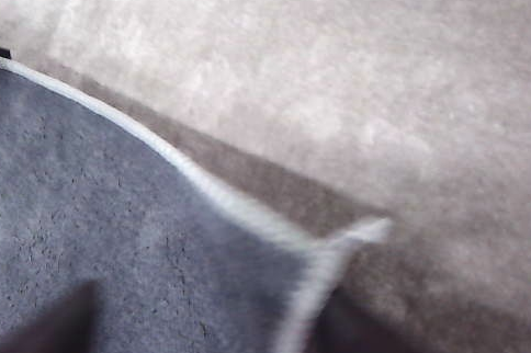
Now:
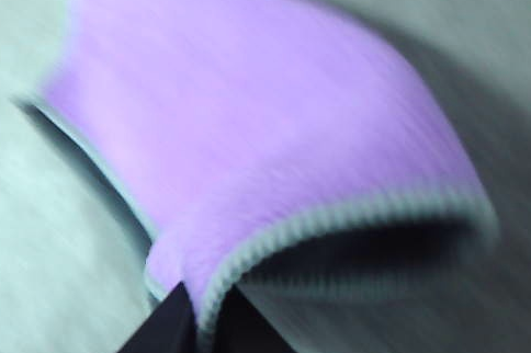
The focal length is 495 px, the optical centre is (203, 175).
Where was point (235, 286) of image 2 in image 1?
on the gripper
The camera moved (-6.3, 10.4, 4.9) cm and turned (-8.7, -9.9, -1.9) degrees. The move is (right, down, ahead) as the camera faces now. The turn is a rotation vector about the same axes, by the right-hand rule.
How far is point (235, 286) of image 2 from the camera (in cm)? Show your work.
Same point in image 1: it moves with the camera, so can't triangulate
Estimated depth: about 11.7 cm
